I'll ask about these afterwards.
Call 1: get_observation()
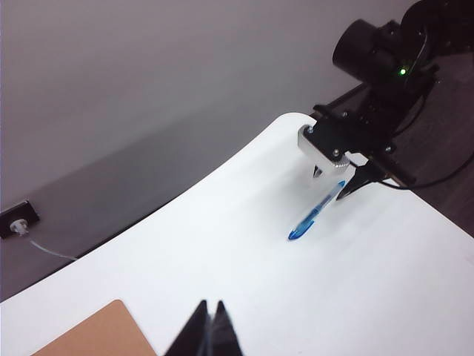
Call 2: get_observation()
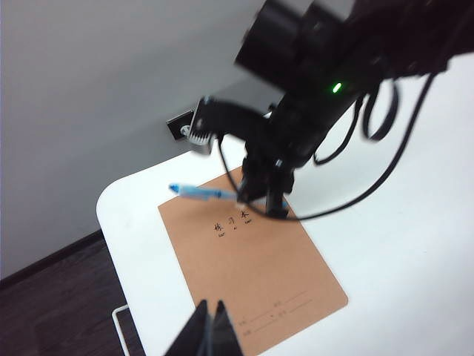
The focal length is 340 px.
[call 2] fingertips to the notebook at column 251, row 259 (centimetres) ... 37.4
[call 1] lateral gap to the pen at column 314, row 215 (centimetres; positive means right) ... 11.4
